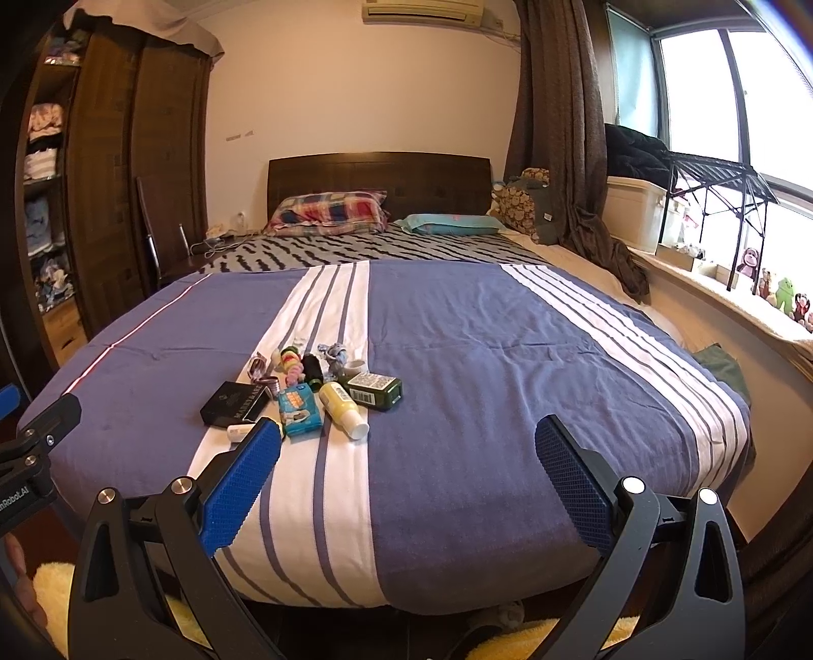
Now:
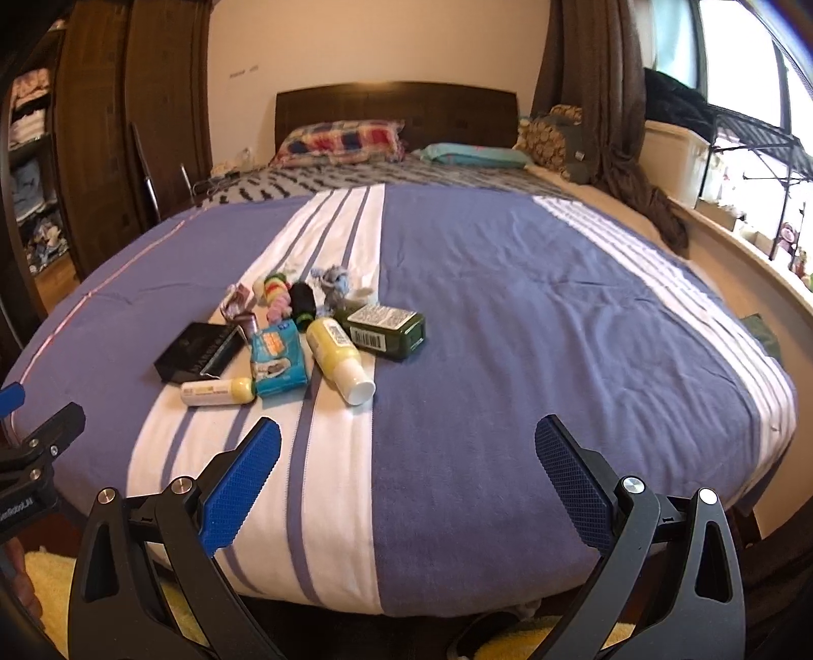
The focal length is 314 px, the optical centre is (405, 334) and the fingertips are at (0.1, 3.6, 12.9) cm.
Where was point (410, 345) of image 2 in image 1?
[392, 401]
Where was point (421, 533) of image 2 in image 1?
[403, 516]
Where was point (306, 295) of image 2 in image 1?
[314, 364]
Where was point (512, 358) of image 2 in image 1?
[465, 407]
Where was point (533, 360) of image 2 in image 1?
[480, 407]
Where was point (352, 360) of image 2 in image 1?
[353, 410]
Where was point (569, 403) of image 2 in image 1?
[505, 436]
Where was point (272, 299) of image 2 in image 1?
[289, 367]
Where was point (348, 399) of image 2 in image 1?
[351, 435]
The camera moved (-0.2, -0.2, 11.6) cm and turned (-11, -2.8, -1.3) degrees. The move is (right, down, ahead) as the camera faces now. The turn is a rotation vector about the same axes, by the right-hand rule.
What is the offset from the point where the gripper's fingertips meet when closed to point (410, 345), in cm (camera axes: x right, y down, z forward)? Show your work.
Same point in image 1: (392, 401)
Lens distortion: small
Corrected for the turn = (392, 401) rotated by (11, 2.8, 1.3) degrees = (407, 340)
Parallax in y = 340 - 345 = -5 px, too small to triangulate
Depth ≈ 25.0 cm
Right of the camera = (x - centre x) × depth / focal length = (410 - 405) × 25.0 / 314 = 0.4 cm
Down from the camera = (y - centre y) × depth / focal length = (345 - 334) × 25.0 / 314 = 0.9 cm
Offset = (right, down, depth) - fingertips = (0.4, 0.9, 25.0) - (0.1, 3.6, 12.9) = (0.3, -2.7, 12.1) cm
Between the fingers? no
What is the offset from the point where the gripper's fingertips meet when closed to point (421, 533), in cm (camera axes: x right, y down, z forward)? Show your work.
Same point in image 1: (403, 516)
Lens distortion: large, but it has little effect on this depth
Corrected for the turn = (403, 516) rotated by (11, 2.8, 1.3) degrees = (415, 443)
Parallax in y = 443 - 533 = -90 px
Pixels from centre = 443 - 334 = 109 px
Depth = (focal length × move down - pixels from centre × move ahead) / parallax = (314 × (-0.2) - 109 × 11.6) / (-90) = (-62.8 - 1264.4) / (-90) = -1327.2 / (-90) = 14.7 cm
Right of the camera ≈ 0.9 cm
Down from the camera ≈ 11.0 cm
Offset = (right, down, depth) - fingertips = (0.9, 11.0, 14.7) - (0.1, 3.6, 12.9) = (0.8, 7.4, 1.8) cm
Between the fingers? no
